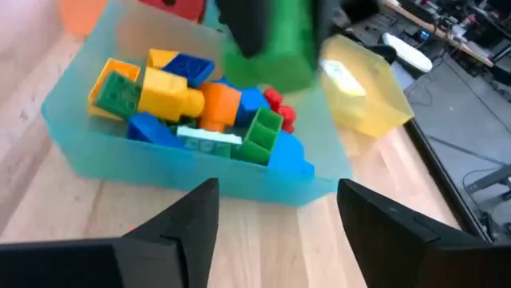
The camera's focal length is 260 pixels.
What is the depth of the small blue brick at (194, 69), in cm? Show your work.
Physical size ≈ 3.9 cm
Endpoints: (174, 57), (206, 77)
Size in the image = √((206 − 174)² + (77 − 57)²) = 38 px
Depth = focal length × physical size ÷ size in the image = 260 × 3.9 ÷ 38 = 26.7 cm
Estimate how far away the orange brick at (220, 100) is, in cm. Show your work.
Physical size ≈ 4.8 cm
Endpoints: (220, 83), (220, 131)
Size in the image = 131 − 83 = 48 px
Depth = focal length × physical size ÷ size in the image = 260 × 4.8 ÷ 48 = 26.0 cm
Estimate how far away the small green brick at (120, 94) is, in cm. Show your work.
Physical size ≈ 3.3 cm
Endpoints: (112, 113), (128, 79)
Size in the image = √((128 − 112)² + (113 − 79)²) = 38 px
Depth = focal length × physical size ÷ size in the image = 260 × 3.3 ÷ 38 = 22.6 cm
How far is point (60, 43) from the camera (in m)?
0.282
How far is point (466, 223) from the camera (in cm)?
39.3
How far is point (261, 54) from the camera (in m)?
0.104
